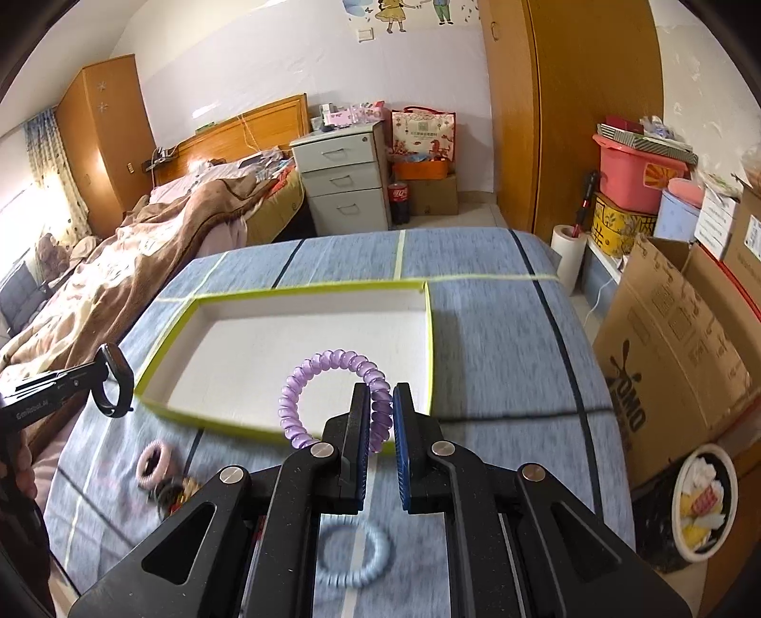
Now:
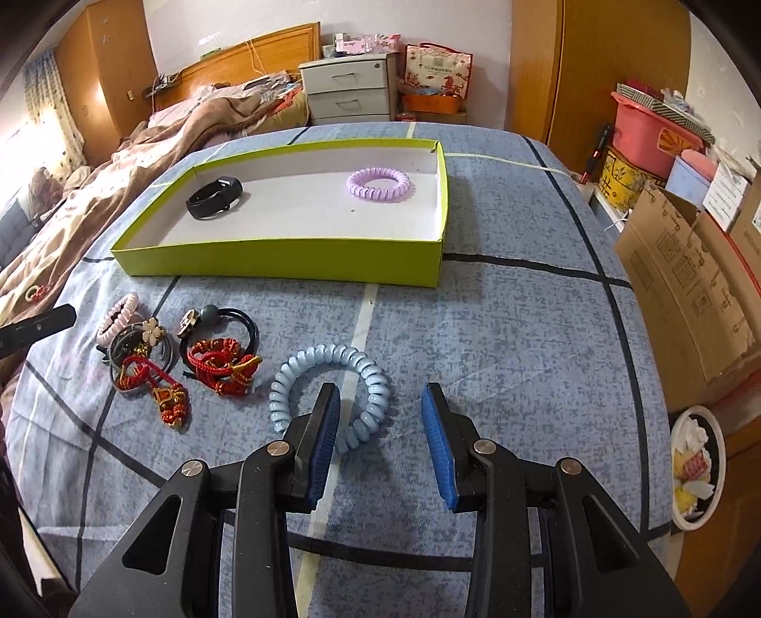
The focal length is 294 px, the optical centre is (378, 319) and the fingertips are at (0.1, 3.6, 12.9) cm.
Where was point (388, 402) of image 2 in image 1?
[389, 552]
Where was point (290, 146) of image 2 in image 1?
[285, 285]
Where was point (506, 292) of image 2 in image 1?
[486, 452]
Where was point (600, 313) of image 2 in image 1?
[574, 453]
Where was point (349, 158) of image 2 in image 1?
[344, 300]
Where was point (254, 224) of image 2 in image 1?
[263, 381]
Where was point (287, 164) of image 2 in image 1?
[286, 306]
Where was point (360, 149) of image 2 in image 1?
[353, 292]
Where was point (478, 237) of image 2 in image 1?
[464, 392]
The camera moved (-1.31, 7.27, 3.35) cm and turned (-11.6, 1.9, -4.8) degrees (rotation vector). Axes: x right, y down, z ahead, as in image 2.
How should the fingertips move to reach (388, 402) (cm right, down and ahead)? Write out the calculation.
Same point in image 1: (389, 552)
Lens distortion: too large to triangulate
Depth by eye ≈ 12.5 cm
Right of the camera = (x - centre x) · depth / focal length = (388 - 378) · 12.5 / 294 = 0.4 cm
Down from the camera = (y - centre y) · depth / focal length = (402 - 319) · 12.5 / 294 = 3.5 cm
From the fingertips = (right, down, depth) - fingertips = (0.4, 3.5, 12.5) - (0.1, 3.6, 12.9) = (0.3, -0.1, -0.4) cm
Between the fingers? yes
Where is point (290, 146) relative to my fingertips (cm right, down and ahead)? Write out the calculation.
Same point in image 1: (285, 285)
Lens distortion: too large to triangulate
Depth by eye ≈ 24.1 cm
Right of the camera ≈ -8.6 cm
Down from the camera ≈ -16.9 cm
From the fingertips = (right, down, depth) - fingertips = (-8.6, -16.9, 24.1) - (0.1, 3.6, 12.9) = (-8.7, -20.5, 11.2) cm
Between the fingers? no
